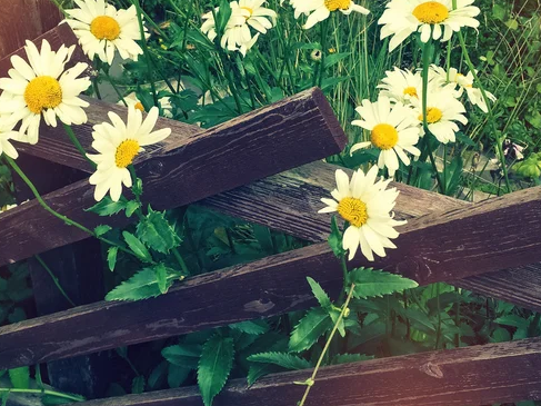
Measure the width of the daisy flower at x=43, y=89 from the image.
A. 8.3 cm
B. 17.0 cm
A. 8.3 cm
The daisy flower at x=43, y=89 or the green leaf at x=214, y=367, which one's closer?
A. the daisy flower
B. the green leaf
A. the daisy flower
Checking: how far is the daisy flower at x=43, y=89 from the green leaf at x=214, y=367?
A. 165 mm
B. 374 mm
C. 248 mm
B. 374 mm
